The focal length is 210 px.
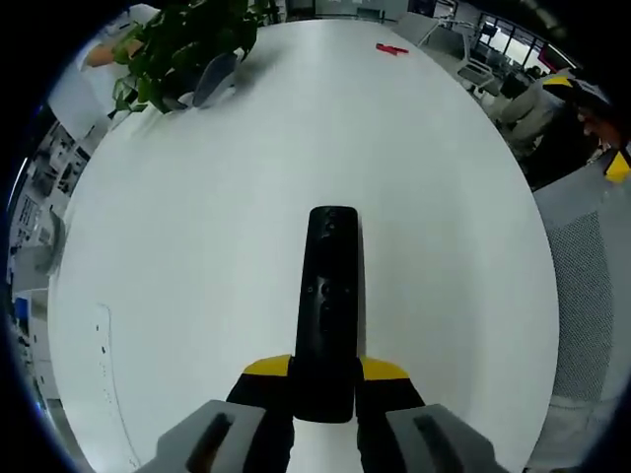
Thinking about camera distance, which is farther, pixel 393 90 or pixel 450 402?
pixel 393 90

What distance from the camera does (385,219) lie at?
173 mm

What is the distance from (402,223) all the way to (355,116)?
0.511 ft

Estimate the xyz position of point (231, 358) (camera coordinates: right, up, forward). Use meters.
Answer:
(-0.077, -0.084, 0.139)

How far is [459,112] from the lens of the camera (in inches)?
9.31

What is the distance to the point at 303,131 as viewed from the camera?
211mm

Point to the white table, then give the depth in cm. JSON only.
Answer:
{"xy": [217, 227], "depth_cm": 17.4}

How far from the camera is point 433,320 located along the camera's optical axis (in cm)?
14.6

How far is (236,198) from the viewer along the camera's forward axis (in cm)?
18.3

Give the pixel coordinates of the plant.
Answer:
(186,49)

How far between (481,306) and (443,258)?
0.199 feet

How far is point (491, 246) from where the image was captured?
0.164 meters

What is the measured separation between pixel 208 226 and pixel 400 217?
178 mm

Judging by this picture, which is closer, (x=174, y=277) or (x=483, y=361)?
(x=483, y=361)

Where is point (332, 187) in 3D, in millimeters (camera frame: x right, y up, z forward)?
(5, 60, 184)

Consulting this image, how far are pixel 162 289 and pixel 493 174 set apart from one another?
407 millimetres

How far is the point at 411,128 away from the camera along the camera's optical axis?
0.213 meters

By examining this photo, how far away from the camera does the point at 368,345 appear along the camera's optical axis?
0.466 ft

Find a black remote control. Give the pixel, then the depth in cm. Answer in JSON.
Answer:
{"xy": [327, 305], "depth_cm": 12.2}

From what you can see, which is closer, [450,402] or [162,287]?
[450,402]
